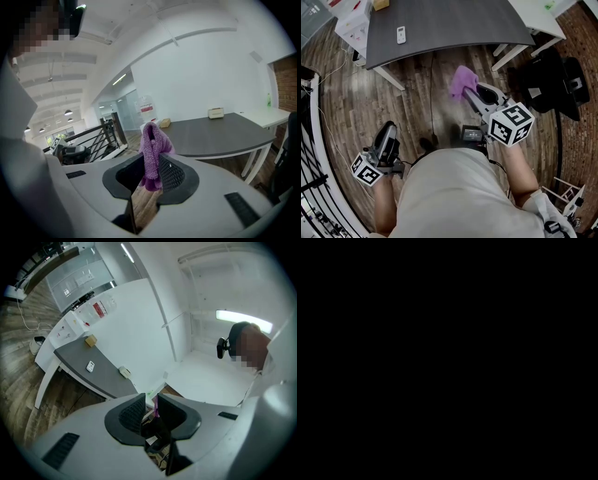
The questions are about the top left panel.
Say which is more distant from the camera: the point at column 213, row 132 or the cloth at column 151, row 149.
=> The point at column 213, row 132.
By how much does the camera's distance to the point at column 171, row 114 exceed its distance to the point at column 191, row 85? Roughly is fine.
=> 27 cm.
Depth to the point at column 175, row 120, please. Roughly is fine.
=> 118 cm.
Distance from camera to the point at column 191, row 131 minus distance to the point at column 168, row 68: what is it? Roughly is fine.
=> -33 cm.
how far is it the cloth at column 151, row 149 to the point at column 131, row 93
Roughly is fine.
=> 413 cm.
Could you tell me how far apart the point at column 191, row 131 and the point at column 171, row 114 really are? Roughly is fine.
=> 55 cm.
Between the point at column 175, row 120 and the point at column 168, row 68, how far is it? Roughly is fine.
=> 87 cm.
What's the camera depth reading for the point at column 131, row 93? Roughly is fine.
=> 380 cm.
